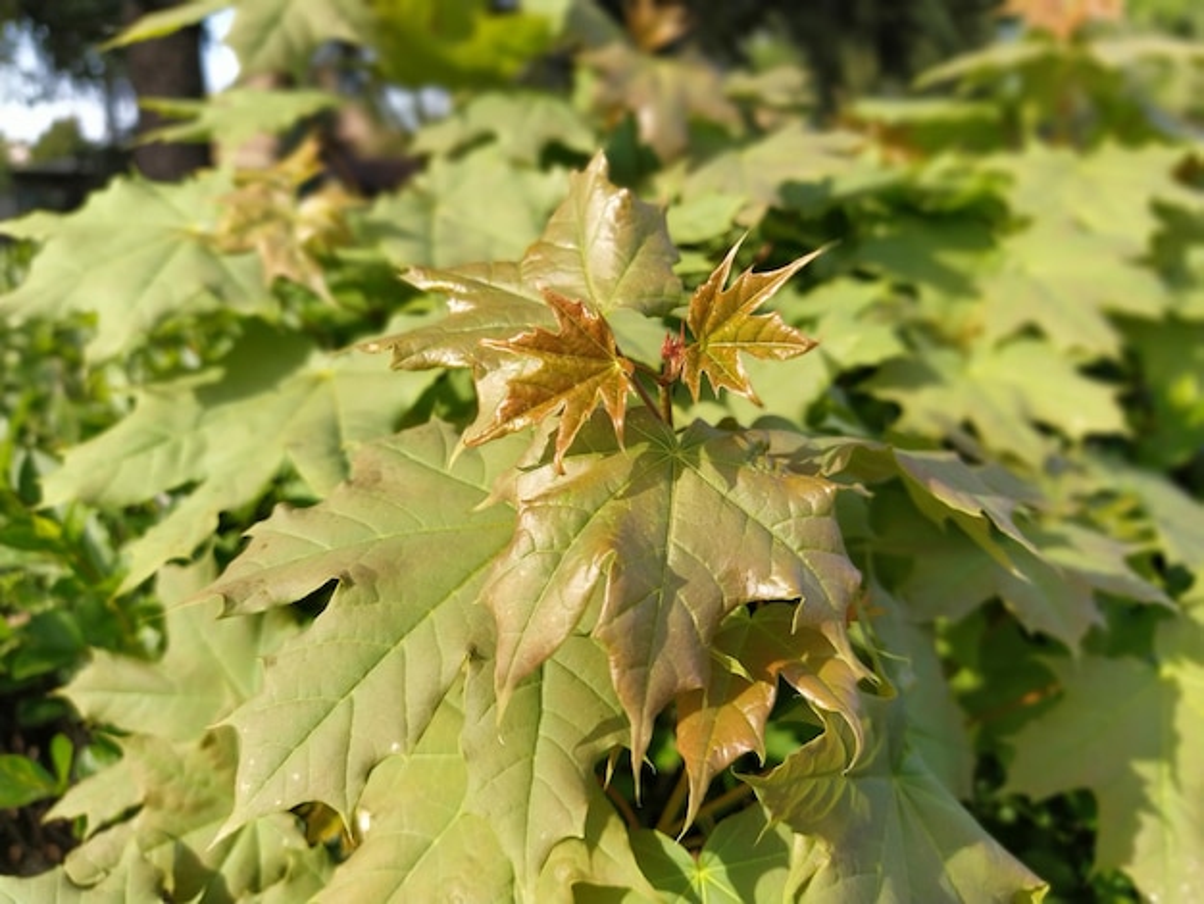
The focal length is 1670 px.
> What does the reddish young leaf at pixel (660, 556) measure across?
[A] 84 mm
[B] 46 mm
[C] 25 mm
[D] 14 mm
[A] 84 mm
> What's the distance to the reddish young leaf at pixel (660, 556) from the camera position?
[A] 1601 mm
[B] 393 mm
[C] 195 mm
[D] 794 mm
[B] 393 mm
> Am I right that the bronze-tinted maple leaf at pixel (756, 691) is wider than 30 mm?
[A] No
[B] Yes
[B] Yes
